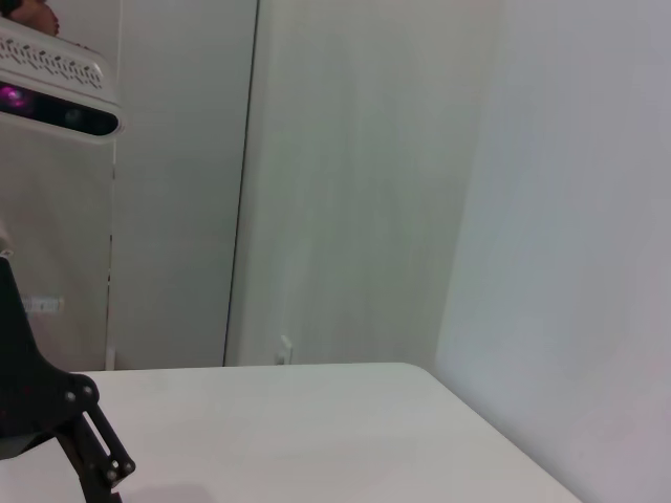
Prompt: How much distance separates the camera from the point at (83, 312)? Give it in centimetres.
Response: Around 152.2 cm.

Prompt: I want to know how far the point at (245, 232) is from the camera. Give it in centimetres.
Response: It's 156.6 cm away.

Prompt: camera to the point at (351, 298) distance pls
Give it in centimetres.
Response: Approximately 109.8 cm.

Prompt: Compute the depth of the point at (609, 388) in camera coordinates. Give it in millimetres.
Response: Roughly 518 mm.

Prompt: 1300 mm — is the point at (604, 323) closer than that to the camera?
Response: Yes

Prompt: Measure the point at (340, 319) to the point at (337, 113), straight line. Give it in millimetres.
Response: About 372 mm apart.

